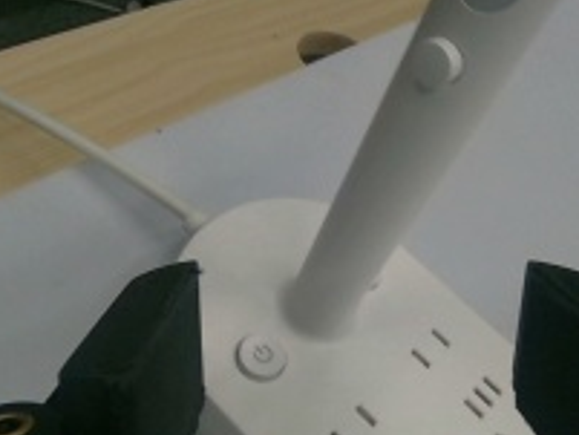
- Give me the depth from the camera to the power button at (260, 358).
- 7.7 in.
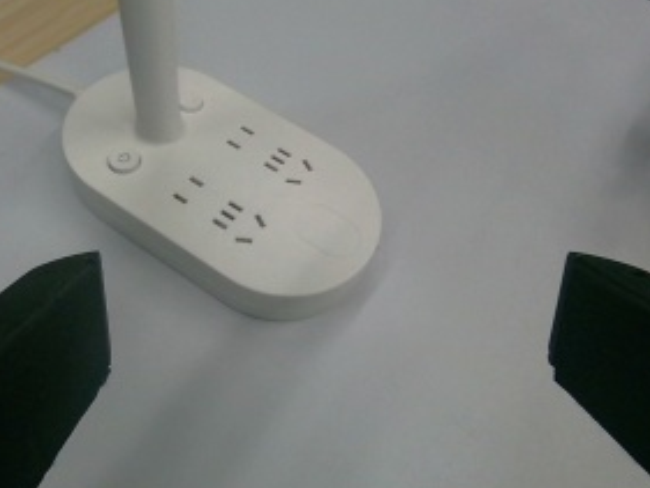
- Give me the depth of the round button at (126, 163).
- 9.5 in.
